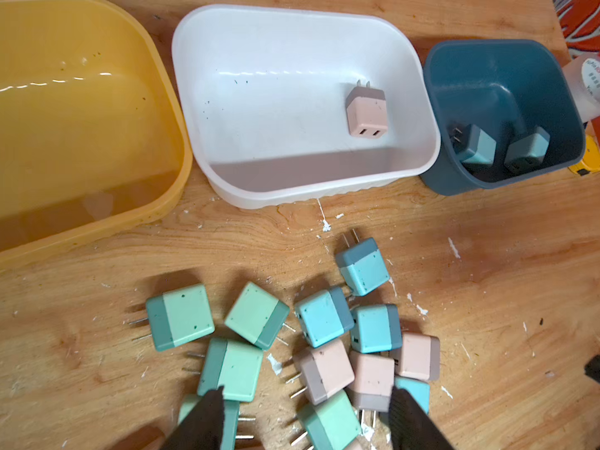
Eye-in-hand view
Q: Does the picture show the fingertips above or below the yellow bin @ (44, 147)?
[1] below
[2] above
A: [1] below
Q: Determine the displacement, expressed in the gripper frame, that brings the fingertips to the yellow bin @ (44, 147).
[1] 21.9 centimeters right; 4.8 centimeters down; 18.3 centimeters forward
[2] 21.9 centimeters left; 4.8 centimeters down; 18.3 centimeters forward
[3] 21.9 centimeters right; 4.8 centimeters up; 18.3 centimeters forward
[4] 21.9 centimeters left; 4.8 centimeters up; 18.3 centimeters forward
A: [4] 21.9 centimeters left; 4.8 centimeters up; 18.3 centimeters forward
